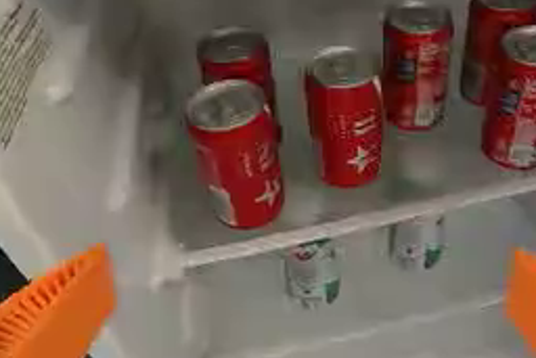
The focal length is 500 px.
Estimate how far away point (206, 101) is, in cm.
34.2
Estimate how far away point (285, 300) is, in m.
0.53
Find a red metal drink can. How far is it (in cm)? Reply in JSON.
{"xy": [229, 120], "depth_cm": 32.7}
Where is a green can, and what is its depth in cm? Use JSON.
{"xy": [415, 239], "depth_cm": 51.7}
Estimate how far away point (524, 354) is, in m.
0.66
